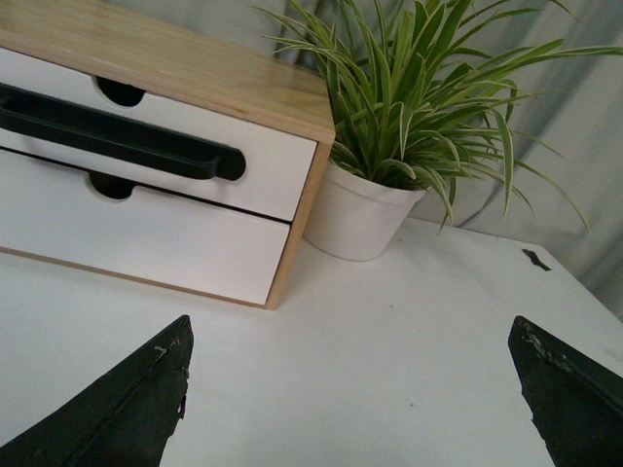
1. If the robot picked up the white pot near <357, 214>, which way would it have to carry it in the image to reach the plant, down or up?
up
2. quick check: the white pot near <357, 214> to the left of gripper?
nope
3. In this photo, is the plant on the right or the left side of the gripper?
right
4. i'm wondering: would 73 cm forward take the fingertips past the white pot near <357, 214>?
yep
